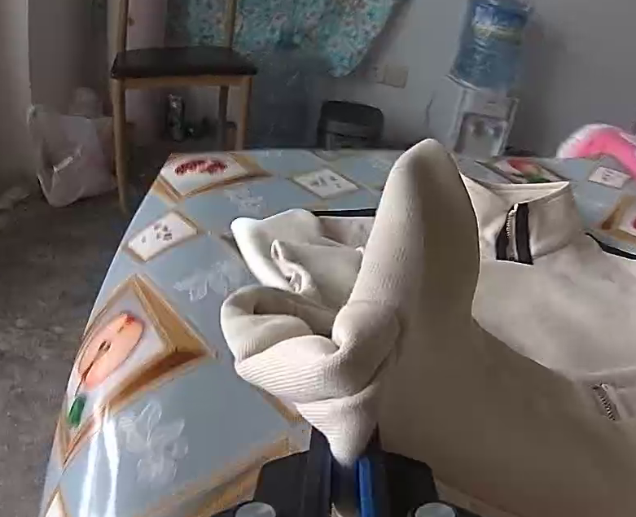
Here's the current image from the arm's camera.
<question>Where in the image can you see the cream jacket? Answer 'can't see it' if you can't see it.</question>
<answer>x=585, y=348</answer>
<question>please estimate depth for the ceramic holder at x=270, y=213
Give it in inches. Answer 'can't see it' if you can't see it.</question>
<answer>can't see it</answer>
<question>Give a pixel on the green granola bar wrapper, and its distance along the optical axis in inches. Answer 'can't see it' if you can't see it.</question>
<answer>can't see it</answer>
